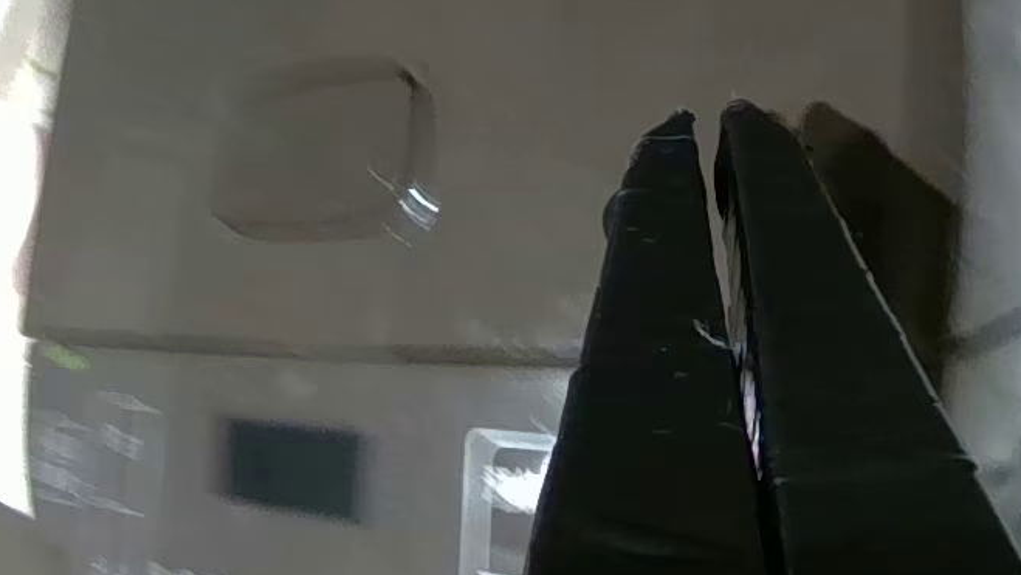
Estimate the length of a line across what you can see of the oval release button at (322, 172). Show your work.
Physical size ≈ 3.6 cm
Edge pixels: (321, 61), (324, 241)
Apparent size = √((324 - 321)² + (241 - 61)²) = 180 px
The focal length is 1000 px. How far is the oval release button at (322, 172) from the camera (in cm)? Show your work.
Depth = focal length × physical size / apparent size = 1000 × 3.6 / 180 = 20.0 cm
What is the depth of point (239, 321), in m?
0.195
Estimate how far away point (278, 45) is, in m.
0.203
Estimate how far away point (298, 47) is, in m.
0.199
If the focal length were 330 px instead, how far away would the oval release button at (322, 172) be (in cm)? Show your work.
Depth = focal length × physical size / apparent size = 330 × 3.6 / 180 = 6.6 cm
